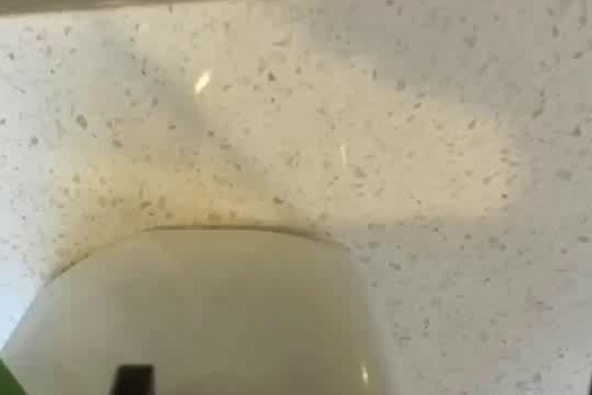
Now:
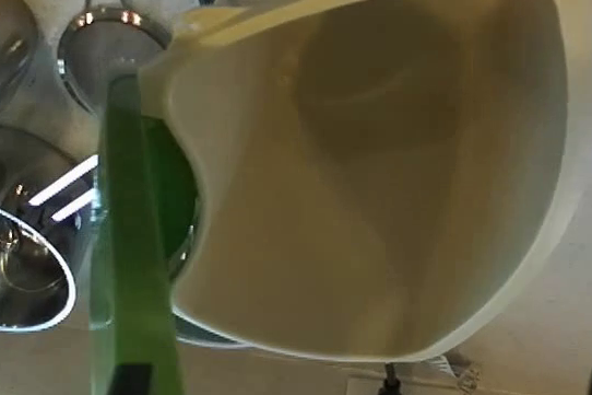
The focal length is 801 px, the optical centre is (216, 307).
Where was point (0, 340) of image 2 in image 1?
out of view
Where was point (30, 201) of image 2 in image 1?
out of view
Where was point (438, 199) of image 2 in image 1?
out of view
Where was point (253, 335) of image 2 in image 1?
out of view
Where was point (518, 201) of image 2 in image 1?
out of view
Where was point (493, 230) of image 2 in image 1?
out of view
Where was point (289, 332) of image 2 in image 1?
out of view
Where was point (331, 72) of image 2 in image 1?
out of view
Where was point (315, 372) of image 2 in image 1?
out of view
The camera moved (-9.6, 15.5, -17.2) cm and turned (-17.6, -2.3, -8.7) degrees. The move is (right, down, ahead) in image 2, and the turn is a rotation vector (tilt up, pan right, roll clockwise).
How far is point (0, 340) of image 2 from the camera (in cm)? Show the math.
Match in image 1: out of view, so can't triangulate
Estimated depth: about 87.4 cm
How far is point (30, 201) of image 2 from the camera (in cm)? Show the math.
Match in image 1: out of view, so can't triangulate
Estimated depth: about 64.0 cm
